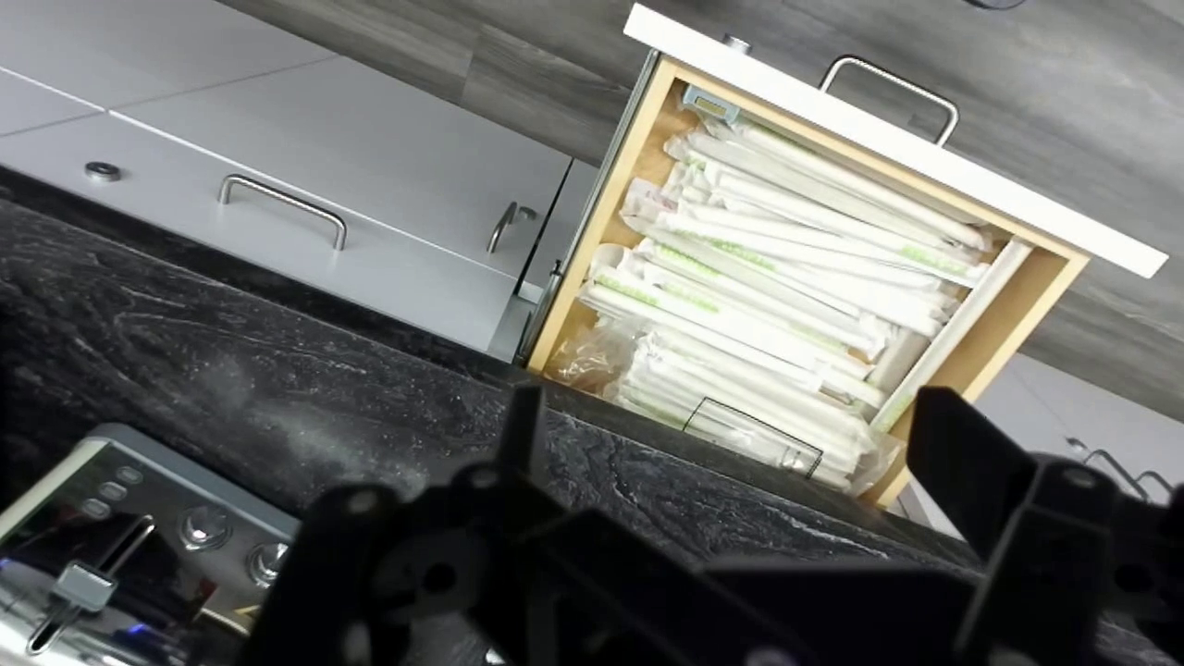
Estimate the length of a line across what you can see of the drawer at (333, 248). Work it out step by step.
Physical size: about 41.8 cm
Endpoints: (32, 131), (500, 314)
Size in the image = sqrt((500 - 32)^2 + (314 - 131)^2) = 503 px
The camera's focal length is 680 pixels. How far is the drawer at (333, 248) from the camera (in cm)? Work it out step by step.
Distance = focal length * physical size / size in the image = 680 * 41.8 / 503 = 56.5 cm
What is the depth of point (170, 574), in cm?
47.9
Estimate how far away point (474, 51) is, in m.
1.243
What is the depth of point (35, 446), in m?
0.551
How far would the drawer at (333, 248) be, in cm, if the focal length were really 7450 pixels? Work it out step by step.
Distance = focal length * physical size / size in the image = 7450 * 41.8 / 503 = 619.1 cm
